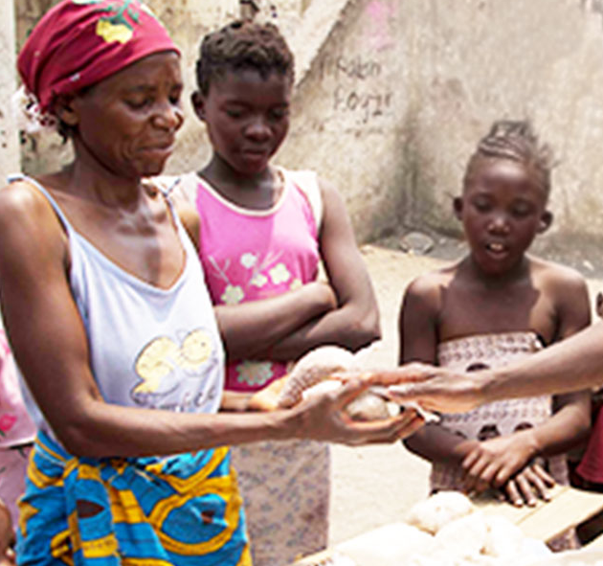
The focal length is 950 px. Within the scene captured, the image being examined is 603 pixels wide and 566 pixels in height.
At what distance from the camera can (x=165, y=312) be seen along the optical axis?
1749 millimetres

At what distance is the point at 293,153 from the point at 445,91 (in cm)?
175

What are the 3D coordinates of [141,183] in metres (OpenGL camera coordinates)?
(-0.33, 0.21, -1.95)

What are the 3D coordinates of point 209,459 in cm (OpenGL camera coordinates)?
(-18, -34, -183)

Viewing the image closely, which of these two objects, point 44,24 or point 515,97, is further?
point 515,97

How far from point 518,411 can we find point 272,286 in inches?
28.1

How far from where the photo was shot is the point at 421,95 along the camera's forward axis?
8.50m

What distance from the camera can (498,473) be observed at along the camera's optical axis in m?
2.20

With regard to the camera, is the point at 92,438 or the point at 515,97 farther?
the point at 515,97

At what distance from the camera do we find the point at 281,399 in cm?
196

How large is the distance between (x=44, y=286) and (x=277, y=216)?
951 millimetres

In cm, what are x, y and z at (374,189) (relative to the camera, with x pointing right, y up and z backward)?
(65, 83, -839)

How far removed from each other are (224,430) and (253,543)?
2.60ft

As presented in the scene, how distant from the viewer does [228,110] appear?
2.43m

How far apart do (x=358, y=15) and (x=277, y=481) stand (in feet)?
19.8

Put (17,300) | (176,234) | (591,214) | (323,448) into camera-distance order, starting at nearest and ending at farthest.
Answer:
(17,300) → (176,234) → (323,448) → (591,214)

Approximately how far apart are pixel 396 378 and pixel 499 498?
0.44 m

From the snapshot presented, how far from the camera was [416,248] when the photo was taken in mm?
8314

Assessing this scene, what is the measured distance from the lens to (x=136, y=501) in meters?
1.72

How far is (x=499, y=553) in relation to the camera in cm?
177

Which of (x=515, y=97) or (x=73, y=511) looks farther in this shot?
(x=515, y=97)

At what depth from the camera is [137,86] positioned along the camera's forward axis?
1738 mm

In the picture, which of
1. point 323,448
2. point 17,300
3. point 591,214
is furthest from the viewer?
point 591,214
